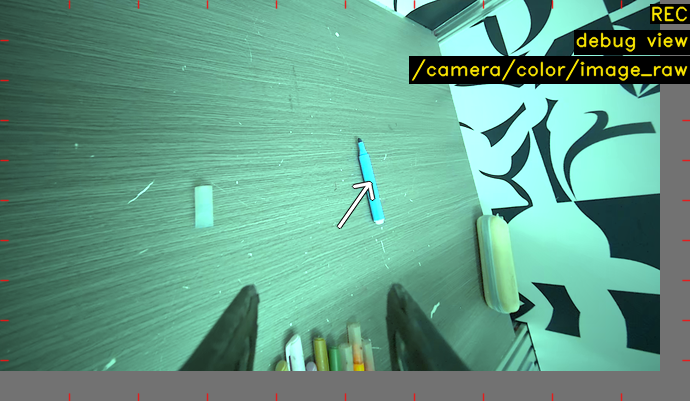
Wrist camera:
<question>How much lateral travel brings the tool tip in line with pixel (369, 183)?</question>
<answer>3.0 inches right.</answer>
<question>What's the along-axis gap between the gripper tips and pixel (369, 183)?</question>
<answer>10.2 inches.</answer>
